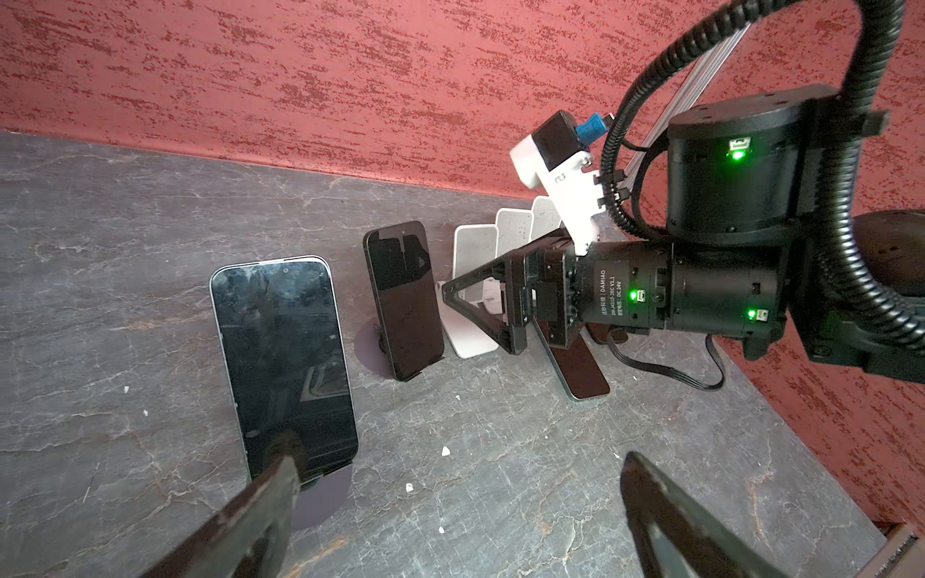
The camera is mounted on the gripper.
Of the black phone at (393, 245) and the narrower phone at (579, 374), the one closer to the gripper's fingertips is the black phone.
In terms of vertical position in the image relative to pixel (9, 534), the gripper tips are further up.
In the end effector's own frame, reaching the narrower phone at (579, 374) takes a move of 17.2 cm right, 21.7 cm down and 29.1 cm forward.
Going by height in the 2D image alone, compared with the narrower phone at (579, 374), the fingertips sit lower.
